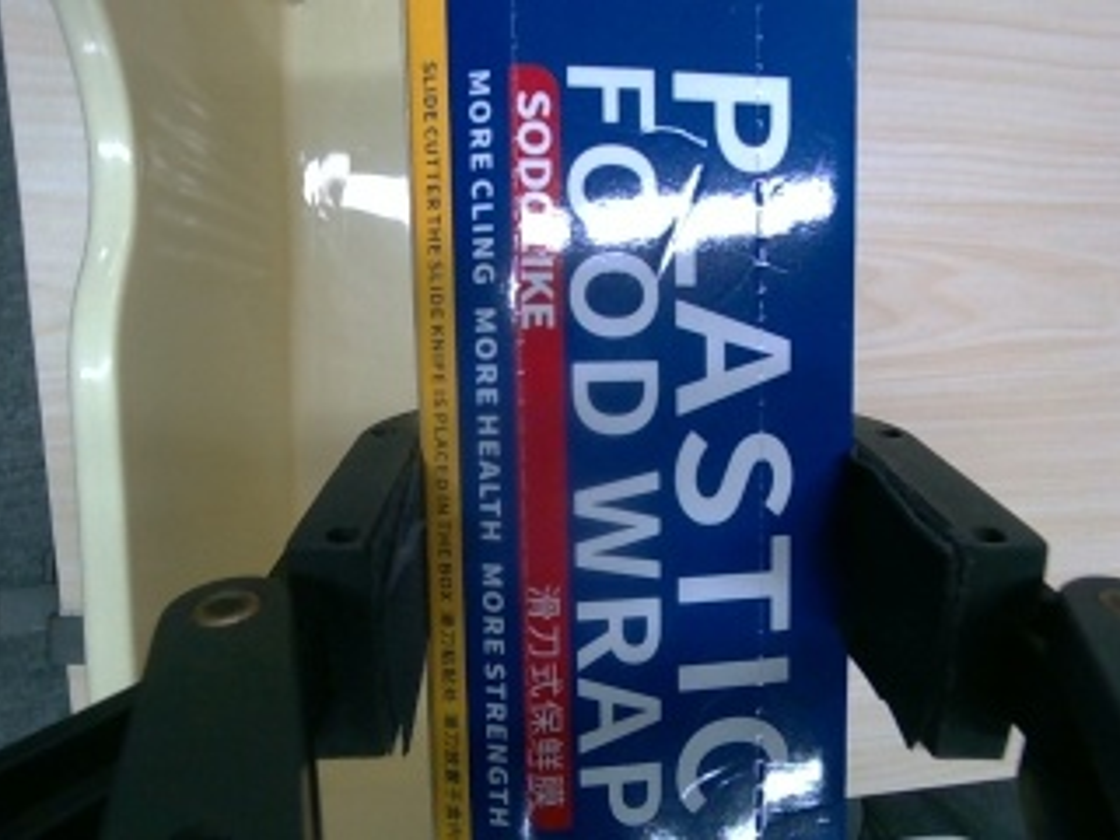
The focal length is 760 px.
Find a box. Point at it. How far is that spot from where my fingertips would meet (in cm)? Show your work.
Where the fingertips would meet: at (618, 470), depth ≈ 11.4 cm
Box: at (631, 131), depth ≈ 8.5 cm
Forward = object depth - fingertip depth = 8.5 - 11.4 = -2.9 cm
Right of the fingertips ≈ -0.1 cm
Down from the fingertips ≈ -4.0 cm
Straight-line distance = √(forward² + right² + down²) = √((-2.9)² + (-0.1)² + (-4.0)²) = 4.9 cm
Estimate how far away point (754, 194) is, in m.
0.088
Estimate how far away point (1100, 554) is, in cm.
38.3
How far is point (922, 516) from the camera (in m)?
0.079
